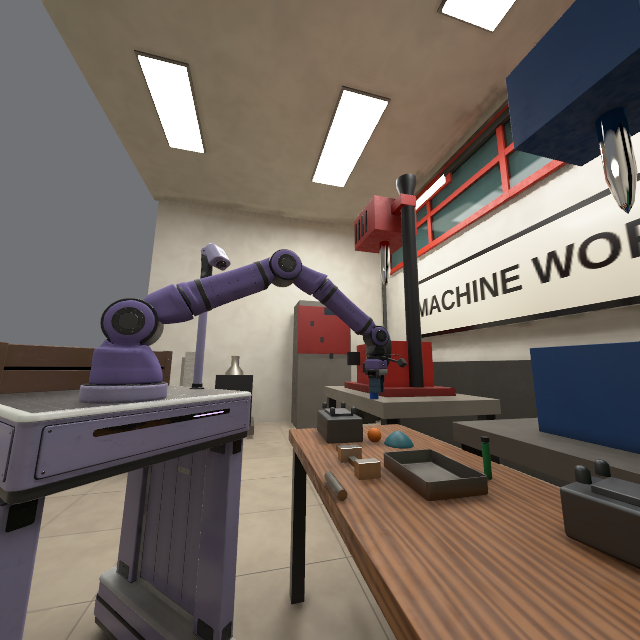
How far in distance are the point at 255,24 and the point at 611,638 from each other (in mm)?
3970

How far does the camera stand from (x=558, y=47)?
1037mm

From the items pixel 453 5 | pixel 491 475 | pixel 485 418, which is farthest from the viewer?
pixel 453 5

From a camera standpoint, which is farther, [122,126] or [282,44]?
[122,126]

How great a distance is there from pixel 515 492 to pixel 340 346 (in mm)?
4220

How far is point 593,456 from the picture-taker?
29.95 inches

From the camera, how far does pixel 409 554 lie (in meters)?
0.47

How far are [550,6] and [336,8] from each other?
74.11 inches

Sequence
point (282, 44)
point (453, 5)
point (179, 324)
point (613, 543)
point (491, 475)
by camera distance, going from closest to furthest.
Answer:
point (613, 543), point (491, 475), point (453, 5), point (282, 44), point (179, 324)

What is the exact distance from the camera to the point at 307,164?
433.4 cm

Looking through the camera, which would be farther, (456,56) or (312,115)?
(312,115)

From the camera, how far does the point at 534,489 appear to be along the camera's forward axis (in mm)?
734

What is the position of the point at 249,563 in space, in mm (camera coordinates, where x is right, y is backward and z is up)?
(-375, -1460, -1297)

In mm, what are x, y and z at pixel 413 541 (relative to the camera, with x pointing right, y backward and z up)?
(174, -510, -412)

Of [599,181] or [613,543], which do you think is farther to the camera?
[599,181]

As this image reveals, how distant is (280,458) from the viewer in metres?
3.12

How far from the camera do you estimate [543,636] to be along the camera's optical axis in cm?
33.2

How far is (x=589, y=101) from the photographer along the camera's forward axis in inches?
38.51

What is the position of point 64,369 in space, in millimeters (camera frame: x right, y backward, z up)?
(-836, -897, -162)

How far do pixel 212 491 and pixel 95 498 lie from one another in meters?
2.04

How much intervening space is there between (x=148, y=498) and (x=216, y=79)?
3.95 meters

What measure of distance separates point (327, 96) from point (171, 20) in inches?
64.06

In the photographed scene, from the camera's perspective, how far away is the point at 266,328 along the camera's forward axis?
5387 millimetres
